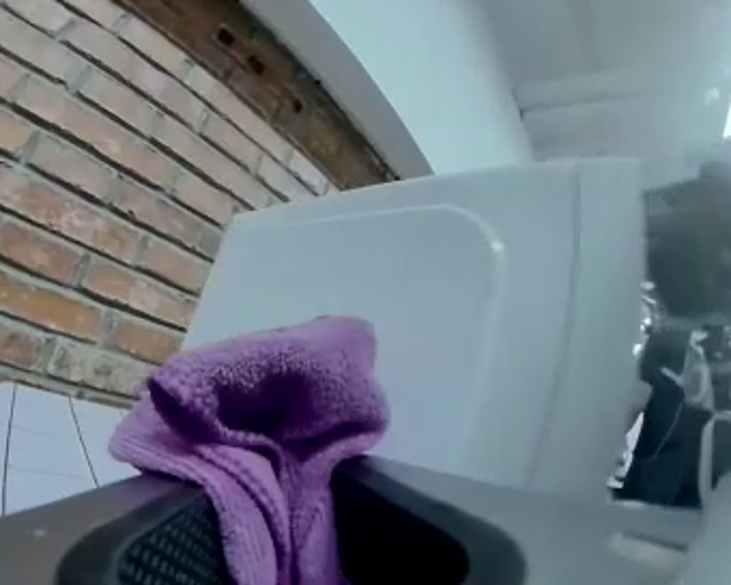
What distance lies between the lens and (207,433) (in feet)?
0.262

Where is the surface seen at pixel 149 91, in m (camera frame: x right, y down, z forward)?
(-0.295, -0.300, 0.357)

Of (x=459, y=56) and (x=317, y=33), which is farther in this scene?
(x=459, y=56)

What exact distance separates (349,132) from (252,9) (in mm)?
349

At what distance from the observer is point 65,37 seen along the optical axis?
243 mm

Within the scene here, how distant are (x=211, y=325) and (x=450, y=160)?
85.1 cm

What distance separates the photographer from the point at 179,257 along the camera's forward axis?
1.385 ft

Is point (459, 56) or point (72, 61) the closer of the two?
point (72, 61)

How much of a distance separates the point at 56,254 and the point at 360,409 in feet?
1.357

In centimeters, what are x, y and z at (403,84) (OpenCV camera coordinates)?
(10.2, -45.9, 67.4)

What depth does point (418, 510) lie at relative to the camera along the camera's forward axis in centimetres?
7.1

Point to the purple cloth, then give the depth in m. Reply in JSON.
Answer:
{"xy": [267, 448], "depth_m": 0.089}

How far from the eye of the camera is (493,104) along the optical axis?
1.372m

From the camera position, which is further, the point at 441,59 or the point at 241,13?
the point at 441,59

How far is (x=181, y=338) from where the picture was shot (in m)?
0.430

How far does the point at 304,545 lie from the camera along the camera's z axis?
8.5cm

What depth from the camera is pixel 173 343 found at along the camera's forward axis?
1.374 feet

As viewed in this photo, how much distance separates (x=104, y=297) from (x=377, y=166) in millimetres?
720
